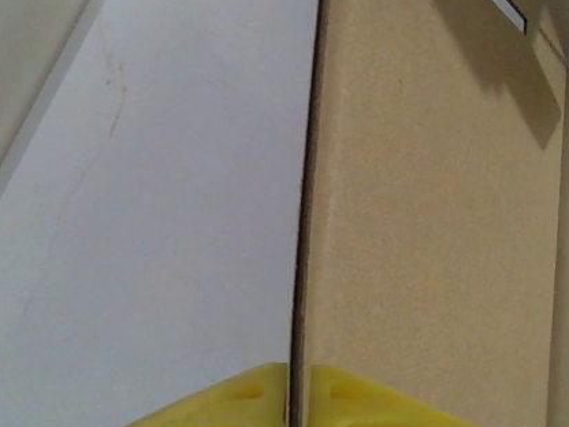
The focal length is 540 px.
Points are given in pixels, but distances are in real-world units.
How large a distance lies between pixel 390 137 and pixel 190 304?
217 mm

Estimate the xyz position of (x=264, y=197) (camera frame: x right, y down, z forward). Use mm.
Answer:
(-12, -10, 331)

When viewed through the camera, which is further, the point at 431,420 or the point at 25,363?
the point at 25,363

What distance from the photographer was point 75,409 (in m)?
0.336

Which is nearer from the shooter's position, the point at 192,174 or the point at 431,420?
the point at 431,420

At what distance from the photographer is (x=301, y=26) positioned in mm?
354

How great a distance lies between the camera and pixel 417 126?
0.155 meters

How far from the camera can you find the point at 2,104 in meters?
0.413

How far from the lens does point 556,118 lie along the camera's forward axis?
0.753 feet

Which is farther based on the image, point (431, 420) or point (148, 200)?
point (148, 200)

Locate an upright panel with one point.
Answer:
(437, 207)

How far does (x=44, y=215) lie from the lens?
0.383 metres

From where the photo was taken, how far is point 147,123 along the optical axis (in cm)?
37.5

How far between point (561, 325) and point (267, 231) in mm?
167

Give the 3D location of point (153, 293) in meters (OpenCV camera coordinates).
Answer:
(-0.082, 0.050, 0.339)

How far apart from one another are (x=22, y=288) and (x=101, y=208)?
7.9cm

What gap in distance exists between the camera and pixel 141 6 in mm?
406

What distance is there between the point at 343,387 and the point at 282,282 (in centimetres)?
23.2
